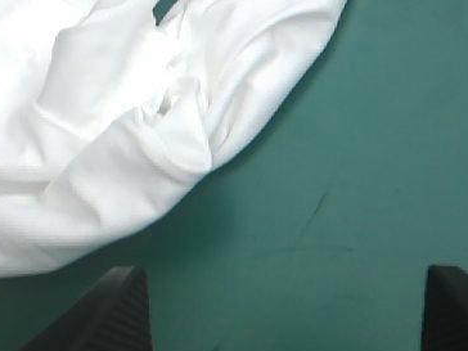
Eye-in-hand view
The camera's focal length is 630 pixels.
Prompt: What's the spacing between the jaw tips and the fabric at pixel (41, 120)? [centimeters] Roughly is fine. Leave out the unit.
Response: 19

